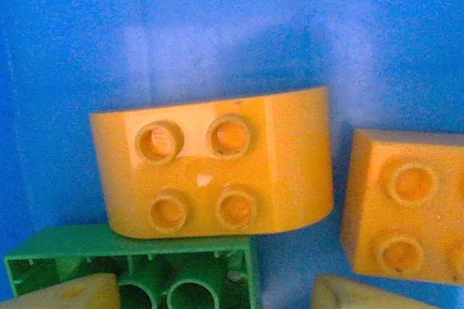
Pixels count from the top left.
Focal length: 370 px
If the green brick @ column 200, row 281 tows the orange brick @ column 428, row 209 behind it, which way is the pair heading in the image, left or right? left
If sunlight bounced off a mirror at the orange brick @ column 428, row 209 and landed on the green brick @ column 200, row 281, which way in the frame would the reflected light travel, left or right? left
